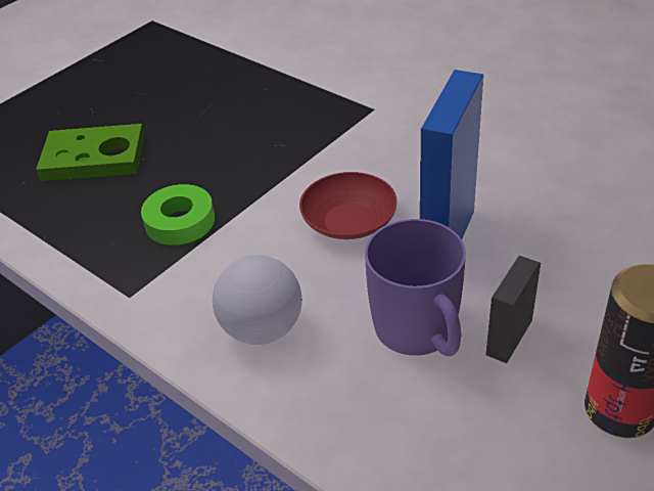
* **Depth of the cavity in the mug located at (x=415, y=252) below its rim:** 8.1 cm
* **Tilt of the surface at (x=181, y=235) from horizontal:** 90 degrees
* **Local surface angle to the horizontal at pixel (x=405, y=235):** 89 degrees
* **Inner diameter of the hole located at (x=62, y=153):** 1.4 cm
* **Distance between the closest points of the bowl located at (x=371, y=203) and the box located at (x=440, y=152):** 3.7 cm
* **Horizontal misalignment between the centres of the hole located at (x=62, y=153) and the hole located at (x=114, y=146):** 5.5 cm
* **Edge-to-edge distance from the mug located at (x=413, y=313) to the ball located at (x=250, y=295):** 5.5 cm
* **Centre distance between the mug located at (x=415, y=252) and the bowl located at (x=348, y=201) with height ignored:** 14.5 cm
